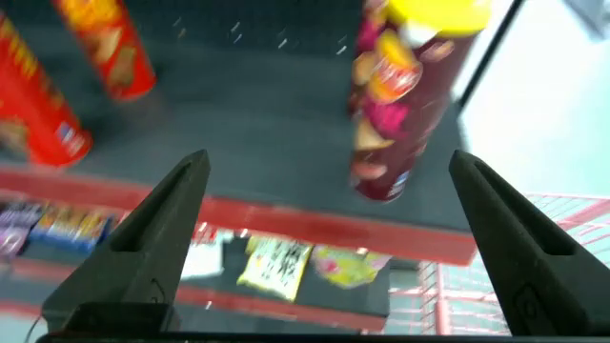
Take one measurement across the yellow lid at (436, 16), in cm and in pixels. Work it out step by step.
True size: about 5.6 cm
Endpoints: (391, 16), (489, 16)
Apparent size = 489 - 391 = 98 px
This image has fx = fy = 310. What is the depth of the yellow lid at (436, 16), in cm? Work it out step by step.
Distance from the camera = focal length * true size / apparent size = 310 * 5.6 / 98 = 17.7 cm
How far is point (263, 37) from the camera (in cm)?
51.4
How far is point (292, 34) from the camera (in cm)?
50.5
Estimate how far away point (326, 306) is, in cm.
67.8
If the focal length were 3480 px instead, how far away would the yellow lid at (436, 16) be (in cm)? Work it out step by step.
Distance from the camera = focal length * true size / apparent size = 3480 * 5.6 / 98 = 198.9 cm
